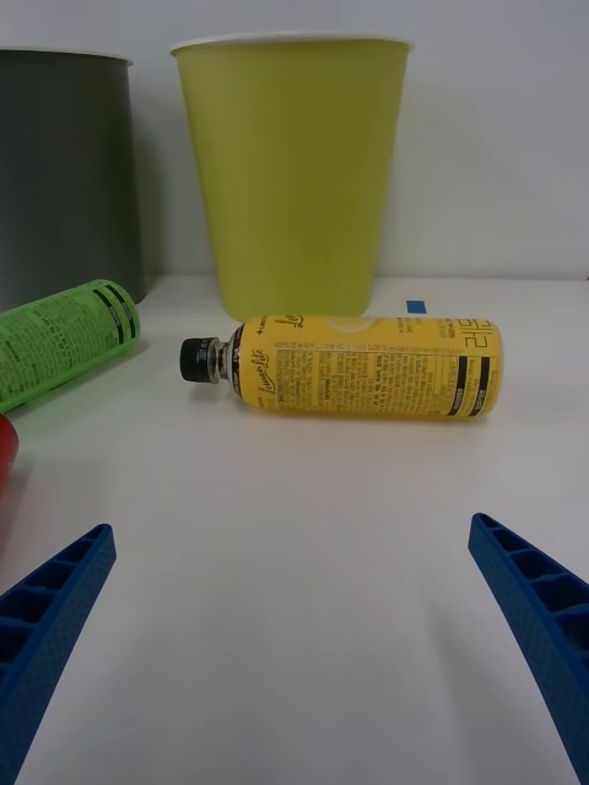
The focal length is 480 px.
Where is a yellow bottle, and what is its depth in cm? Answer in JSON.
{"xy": [361, 366], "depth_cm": 29.5}
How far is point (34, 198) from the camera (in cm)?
41.9
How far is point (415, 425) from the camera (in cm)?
32.1
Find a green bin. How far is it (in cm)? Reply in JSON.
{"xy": [293, 185], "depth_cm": 38.8}
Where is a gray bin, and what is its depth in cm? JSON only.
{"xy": [68, 173], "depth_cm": 42.3}
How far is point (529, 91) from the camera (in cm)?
49.3
